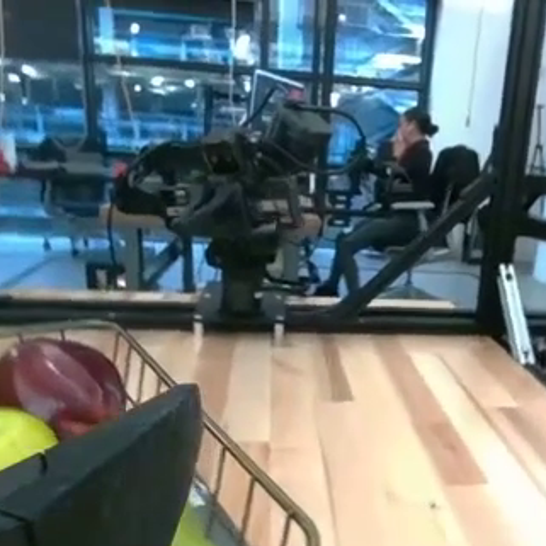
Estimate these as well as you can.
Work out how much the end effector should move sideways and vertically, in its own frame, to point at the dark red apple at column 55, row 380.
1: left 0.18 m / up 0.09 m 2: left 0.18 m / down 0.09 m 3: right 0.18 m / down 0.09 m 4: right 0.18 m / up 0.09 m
2
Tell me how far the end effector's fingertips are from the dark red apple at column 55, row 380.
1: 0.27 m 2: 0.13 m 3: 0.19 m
1
